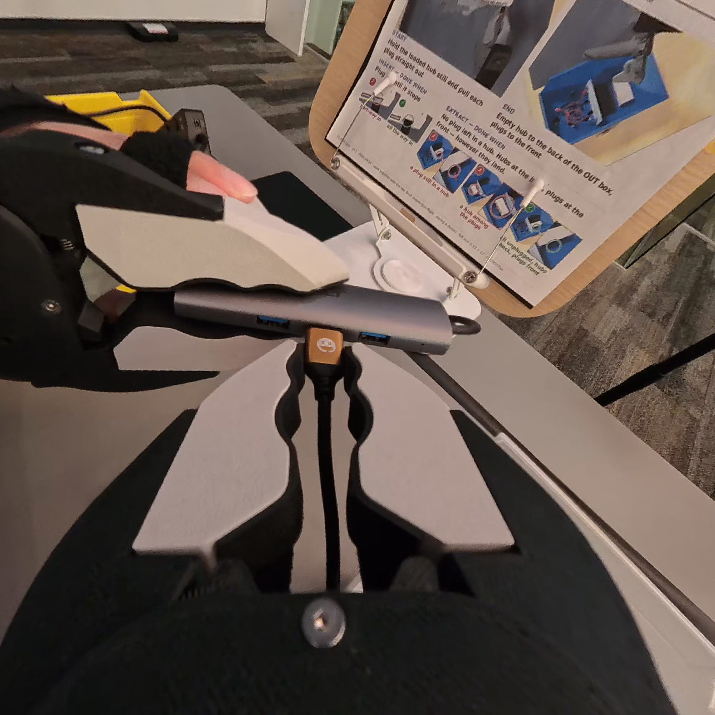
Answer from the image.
is the spot at pixel 698,180 closer than 52 centimetres to the camera
Return a boolean.
=> True
Please estimate how far the spot at pixel 490,176 lies from the spot at pixel 459,81. Tell me briefly.
=> That's roughly 8.7 centimetres.
The spot at pixel 490,176 is how far from the camera? Tell me briefly.
=> 34.6 centimetres or so.
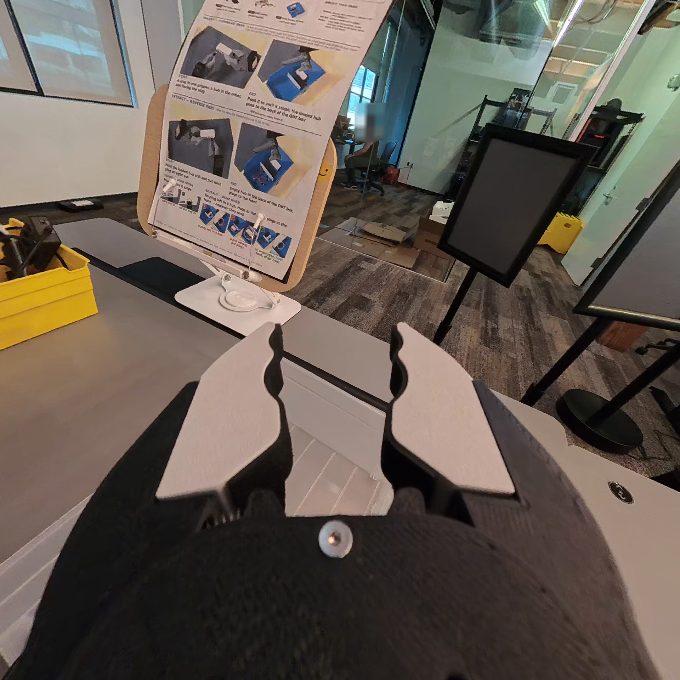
is the spot at pixel 316,75 closer than 20 centimetres to the camera
Return a boolean.
=> False
Please estimate how far the spot at pixel 53,194 lies from the spot at pixel 96,124. Tell me briefly.
=> That's roughly 70.0 centimetres.
The spot at pixel 53,194 is how far from the camera? Tell me briefly.
=> 236.5 centimetres or so.
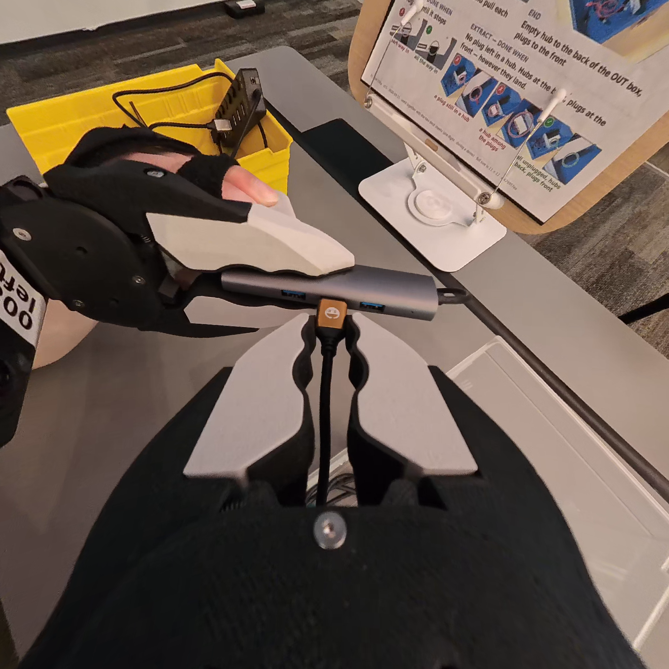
is the spot at pixel 394,322 closer than 100 centimetres to the camera
Return a boolean.
=> True
Please estimate how far the spot at pixel 308,200 lies from the spot at pixel 394,322. Tell me briefly.
=> That's roughly 25.2 centimetres.
The spot at pixel 661,332 is how far from the camera? Tell me briefly.
=> 128.1 centimetres or so.
